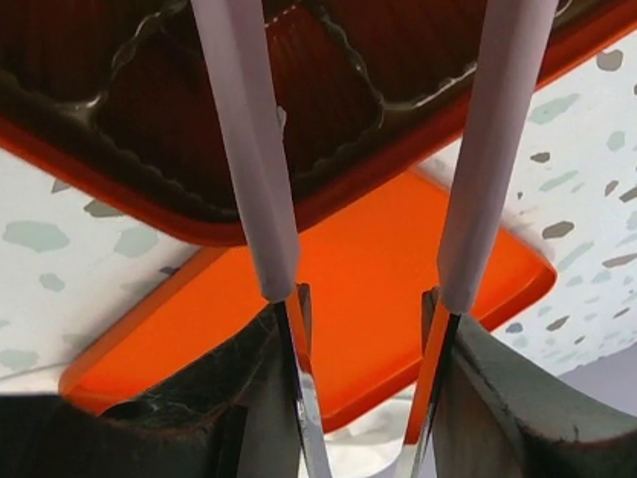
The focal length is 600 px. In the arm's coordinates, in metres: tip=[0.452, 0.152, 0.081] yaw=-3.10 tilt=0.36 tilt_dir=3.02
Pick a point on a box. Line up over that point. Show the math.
Box: pixel (69, 101)
Spot straight below the gripper: (294, 118)
Offset right in the image ≈ -0.045 m
Offset up in the image ≈ 0.064 m
Image right, in the arm's axes = (cos(yaw), sin(yaw)) = (cos(-3.10), sin(-3.10)) = (-0.999, -0.042)
Image up, in the arm's axes = (-sin(yaw), cos(yaw)) = (0.042, -0.999)
Move = offset right × image right + offset up × image up = -0.045 × (-0.999, -0.042) + 0.064 × (0.042, -0.999) = (0.048, -0.062) m
Goal = tip + move = (0.452, 0.152) + (0.048, -0.062) = (0.500, 0.090) m
Length of the move = √(0.048² + (-0.062)²) = 0.078 m
Lined up to begin with (within 0.02 m)? 0.078 ≥ 0.02, so no
